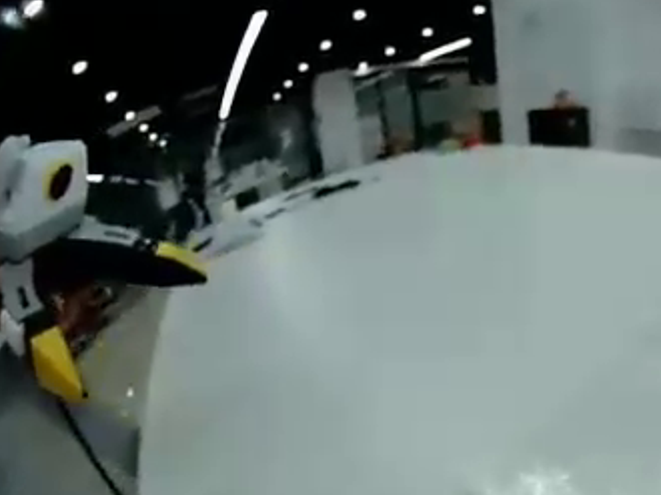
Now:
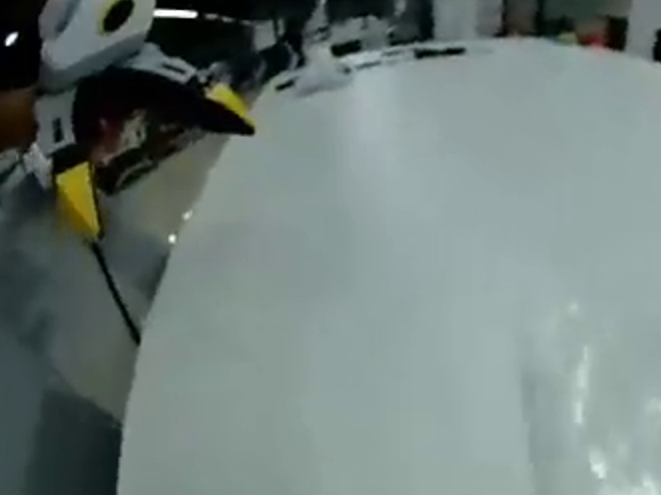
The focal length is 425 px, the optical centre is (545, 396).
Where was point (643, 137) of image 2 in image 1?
[543, 222]
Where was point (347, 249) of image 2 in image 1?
[310, 392]
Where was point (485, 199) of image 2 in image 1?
[421, 319]
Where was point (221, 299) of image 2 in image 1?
[204, 459]
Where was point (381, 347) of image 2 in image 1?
[371, 472]
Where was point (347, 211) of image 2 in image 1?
[299, 357]
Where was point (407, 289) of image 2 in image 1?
[377, 416]
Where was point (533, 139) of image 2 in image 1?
[446, 252]
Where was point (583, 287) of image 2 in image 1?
[531, 375]
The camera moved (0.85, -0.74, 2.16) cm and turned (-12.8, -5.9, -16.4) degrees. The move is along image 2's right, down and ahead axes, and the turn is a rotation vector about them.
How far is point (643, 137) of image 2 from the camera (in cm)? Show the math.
Same point in image 1: (543, 222)
Lens distortion: too large to triangulate
Depth ≈ 40.2 cm
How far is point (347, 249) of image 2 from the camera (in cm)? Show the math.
Same point in image 1: (310, 392)
Lens distortion: too large to triangulate
Depth ≈ 22.8 cm
